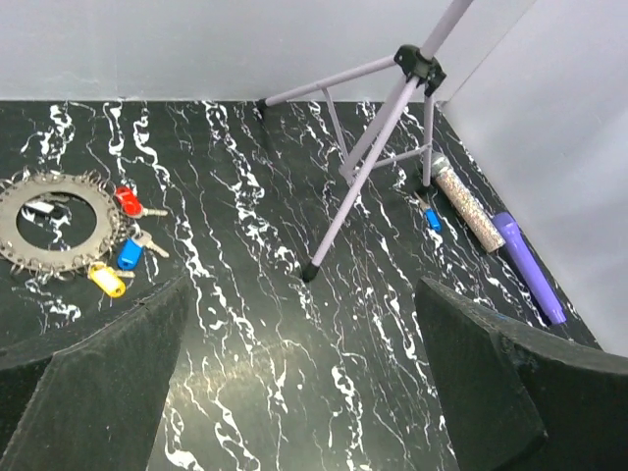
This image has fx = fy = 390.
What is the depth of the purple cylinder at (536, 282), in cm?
73.0
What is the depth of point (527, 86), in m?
0.821
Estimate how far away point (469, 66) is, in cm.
90.9
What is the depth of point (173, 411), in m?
0.426
